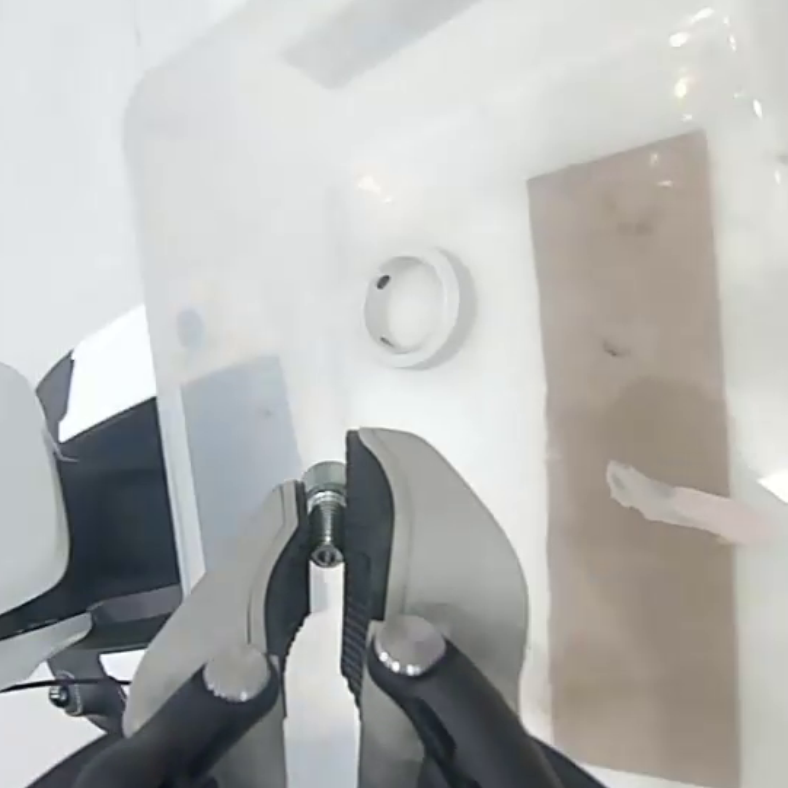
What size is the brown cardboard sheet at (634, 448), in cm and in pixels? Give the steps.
Physical size ≈ 21.6 cm
Edges: (621, 154), (649, 773)
Apparent size = sqrt((649 - 621)^2 + (773 - 154)^2) = 620 px
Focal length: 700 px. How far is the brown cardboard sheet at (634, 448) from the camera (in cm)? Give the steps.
Depth = focal length * physical size / apparent size = 700 * 21.6 / 620 = 24.4 cm
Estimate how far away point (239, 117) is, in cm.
25.4
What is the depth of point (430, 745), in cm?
8.3
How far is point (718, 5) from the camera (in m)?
0.216
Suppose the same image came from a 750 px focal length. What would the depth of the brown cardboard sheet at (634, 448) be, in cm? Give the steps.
Depth = focal length * physical size / apparent size = 750 * 21.6 / 620 = 26.1 cm
